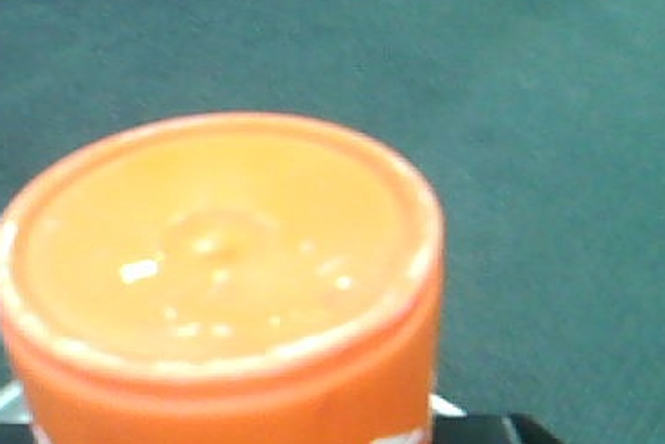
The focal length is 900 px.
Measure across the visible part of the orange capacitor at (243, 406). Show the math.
Physical size ≈ 3.6 cm
Endpoints: (28, 406), (429, 406)
Size in the image = 429 - 28 = 401 px
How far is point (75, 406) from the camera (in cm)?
7.5
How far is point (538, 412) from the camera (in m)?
0.24
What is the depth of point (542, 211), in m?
0.30
